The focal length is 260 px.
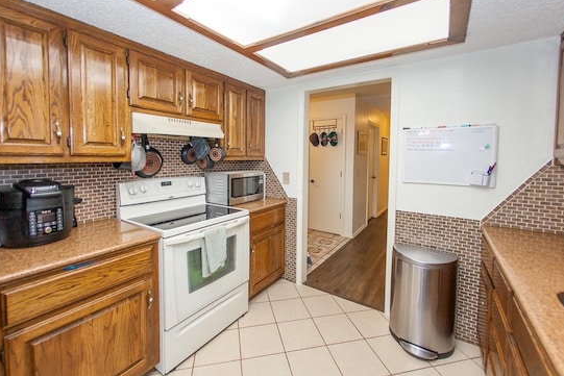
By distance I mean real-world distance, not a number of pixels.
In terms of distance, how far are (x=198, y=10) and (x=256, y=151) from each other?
1591 millimetres

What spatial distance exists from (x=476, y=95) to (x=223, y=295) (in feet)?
7.77

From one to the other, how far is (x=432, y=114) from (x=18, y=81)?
2.56 metres

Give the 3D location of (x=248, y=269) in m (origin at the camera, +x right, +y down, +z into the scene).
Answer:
(-0.29, 0.71, 2.31)

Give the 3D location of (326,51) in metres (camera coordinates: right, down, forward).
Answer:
(0.32, -0.98, 1.86)

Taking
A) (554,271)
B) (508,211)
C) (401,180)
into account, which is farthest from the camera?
(401,180)

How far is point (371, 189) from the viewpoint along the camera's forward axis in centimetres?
564

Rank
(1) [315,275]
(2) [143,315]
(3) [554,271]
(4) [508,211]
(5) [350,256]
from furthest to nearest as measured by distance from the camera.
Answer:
(5) [350,256] → (1) [315,275] → (4) [508,211] → (2) [143,315] → (3) [554,271]

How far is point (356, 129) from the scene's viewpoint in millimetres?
4287

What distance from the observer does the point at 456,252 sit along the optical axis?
1.98 metres

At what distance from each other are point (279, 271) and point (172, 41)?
2.30m

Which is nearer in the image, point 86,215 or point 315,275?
point 86,215

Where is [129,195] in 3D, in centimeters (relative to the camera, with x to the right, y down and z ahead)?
(-113, 5, 192)

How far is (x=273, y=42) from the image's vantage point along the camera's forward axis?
1.65 meters

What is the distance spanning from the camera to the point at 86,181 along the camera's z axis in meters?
1.78

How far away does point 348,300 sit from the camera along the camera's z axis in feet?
8.35

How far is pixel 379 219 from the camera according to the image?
5738mm

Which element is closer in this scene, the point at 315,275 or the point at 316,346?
the point at 316,346

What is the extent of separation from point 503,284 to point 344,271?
201 cm

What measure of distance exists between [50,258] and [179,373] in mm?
1067

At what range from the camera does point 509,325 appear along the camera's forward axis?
112cm

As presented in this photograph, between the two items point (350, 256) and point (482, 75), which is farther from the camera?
point (350, 256)

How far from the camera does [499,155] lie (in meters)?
1.80
